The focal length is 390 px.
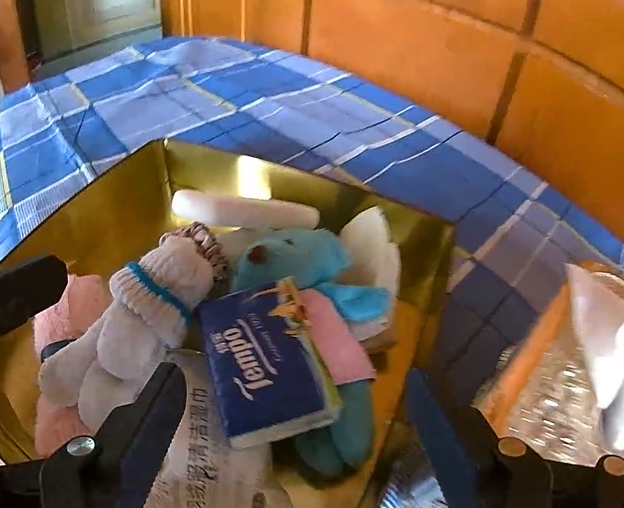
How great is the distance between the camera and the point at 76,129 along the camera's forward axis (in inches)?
16.91

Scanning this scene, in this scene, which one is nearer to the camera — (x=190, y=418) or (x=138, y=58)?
(x=190, y=418)

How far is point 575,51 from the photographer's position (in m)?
0.330

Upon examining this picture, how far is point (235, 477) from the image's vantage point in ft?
0.494

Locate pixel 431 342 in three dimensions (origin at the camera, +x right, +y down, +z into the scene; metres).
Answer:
(0.064, 0.047, 0.198)

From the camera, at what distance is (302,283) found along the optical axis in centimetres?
21.2

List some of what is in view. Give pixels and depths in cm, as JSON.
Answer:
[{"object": "white wipes pack", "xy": [215, 473], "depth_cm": 14.9}, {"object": "silver tissue box", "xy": [596, 372], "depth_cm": 11.5}, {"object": "teal plush", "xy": [296, 258], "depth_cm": 21.3}, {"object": "blue Tempo tissue pack", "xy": [269, 369], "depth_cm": 16.4}, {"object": "gold tray", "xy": [125, 194], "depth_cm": 31.2}]

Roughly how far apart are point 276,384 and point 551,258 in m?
0.302

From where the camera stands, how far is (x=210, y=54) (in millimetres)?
642

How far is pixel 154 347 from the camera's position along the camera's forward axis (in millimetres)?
179

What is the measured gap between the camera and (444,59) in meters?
0.474

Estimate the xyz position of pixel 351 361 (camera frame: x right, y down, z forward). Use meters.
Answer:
(0.020, 0.054, 0.190)

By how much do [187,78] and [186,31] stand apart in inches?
51.66

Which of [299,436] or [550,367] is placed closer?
[550,367]

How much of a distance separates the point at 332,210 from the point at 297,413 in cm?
18.3

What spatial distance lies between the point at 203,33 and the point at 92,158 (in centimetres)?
139.6

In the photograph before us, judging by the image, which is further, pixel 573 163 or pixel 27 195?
pixel 573 163

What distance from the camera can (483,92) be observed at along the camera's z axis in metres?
0.455
